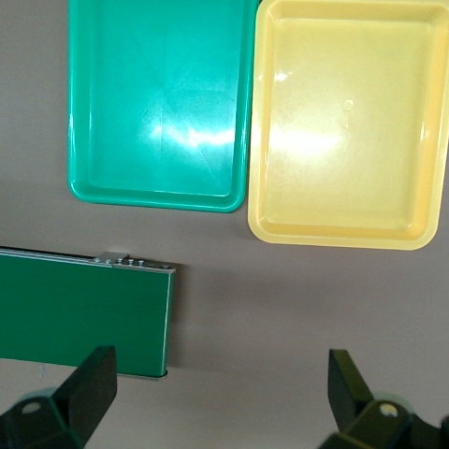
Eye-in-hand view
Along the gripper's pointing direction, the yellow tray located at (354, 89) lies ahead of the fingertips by 0.364 m.
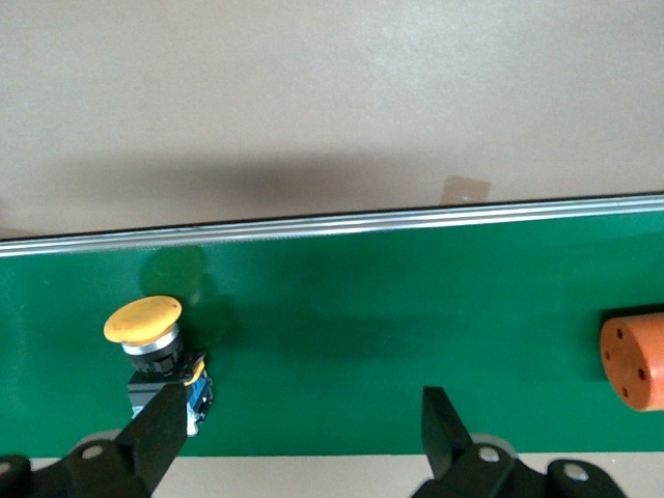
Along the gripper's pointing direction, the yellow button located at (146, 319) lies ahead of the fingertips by 0.047 m.
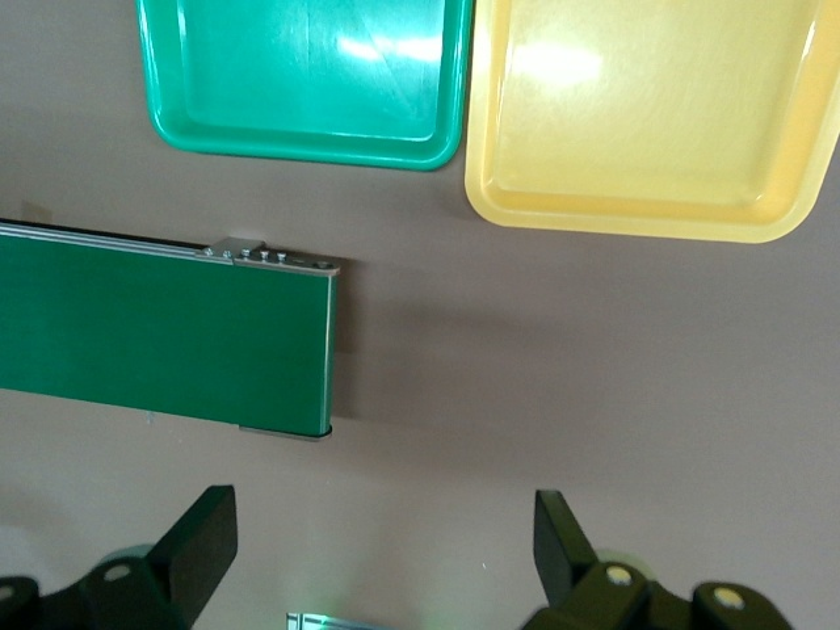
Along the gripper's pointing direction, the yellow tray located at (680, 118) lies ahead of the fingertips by 0.249 m.
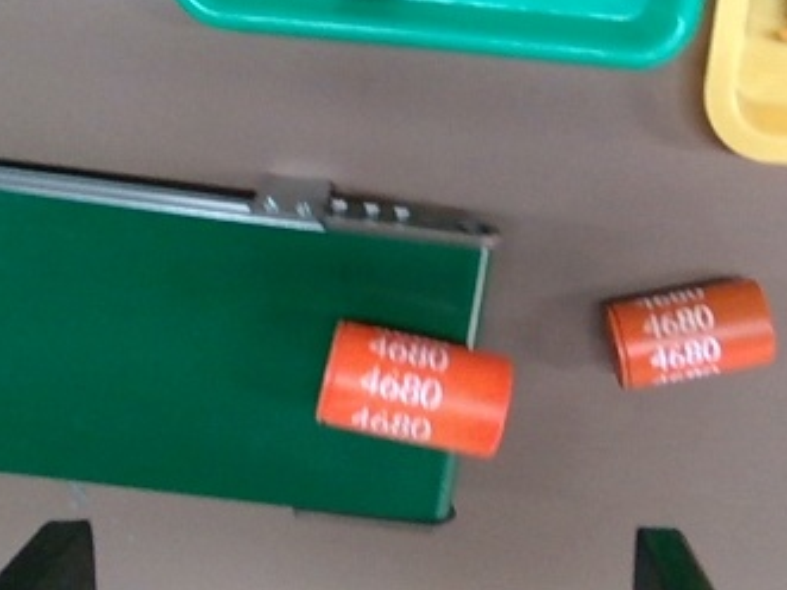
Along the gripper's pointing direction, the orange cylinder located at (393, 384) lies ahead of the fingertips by 0.249 m.
